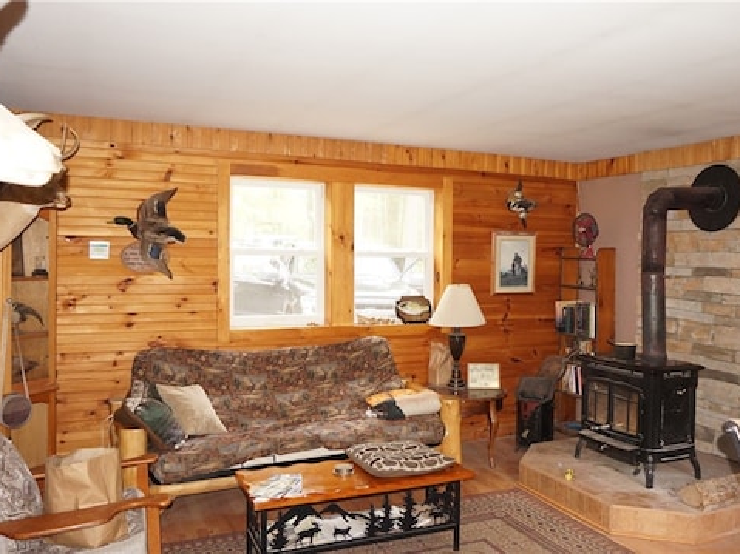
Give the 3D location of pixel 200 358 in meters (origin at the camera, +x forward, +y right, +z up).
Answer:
(4.33, -1.12, -0.54)

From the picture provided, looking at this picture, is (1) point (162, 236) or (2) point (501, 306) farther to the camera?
(2) point (501, 306)

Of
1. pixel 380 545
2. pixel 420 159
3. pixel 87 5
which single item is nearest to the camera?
pixel 87 5

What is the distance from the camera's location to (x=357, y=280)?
527 cm

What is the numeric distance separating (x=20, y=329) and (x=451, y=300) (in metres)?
2.80

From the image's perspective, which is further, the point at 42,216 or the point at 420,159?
the point at 420,159

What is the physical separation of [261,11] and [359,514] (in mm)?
2435

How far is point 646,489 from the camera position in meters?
3.67

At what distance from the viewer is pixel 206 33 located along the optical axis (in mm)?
2566

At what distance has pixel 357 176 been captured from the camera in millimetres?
5008

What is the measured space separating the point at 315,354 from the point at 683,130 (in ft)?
9.65

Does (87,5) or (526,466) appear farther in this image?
(526,466)

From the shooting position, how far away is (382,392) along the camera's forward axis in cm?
451

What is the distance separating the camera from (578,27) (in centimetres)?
236

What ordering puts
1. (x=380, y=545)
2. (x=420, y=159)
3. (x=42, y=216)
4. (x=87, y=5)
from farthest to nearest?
(x=420, y=159) → (x=42, y=216) → (x=380, y=545) → (x=87, y=5)

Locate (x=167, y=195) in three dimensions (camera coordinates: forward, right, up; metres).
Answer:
(4.29, -1.32, 0.54)

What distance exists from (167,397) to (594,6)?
10.1 ft

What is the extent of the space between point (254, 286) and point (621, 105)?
2873 millimetres

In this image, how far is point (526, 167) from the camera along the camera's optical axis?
5.53 metres

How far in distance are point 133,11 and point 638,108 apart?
2695 mm

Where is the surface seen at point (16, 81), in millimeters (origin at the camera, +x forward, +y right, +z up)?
(3362, -1793, 997)

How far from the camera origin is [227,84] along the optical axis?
131 inches

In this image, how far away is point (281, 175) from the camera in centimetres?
476
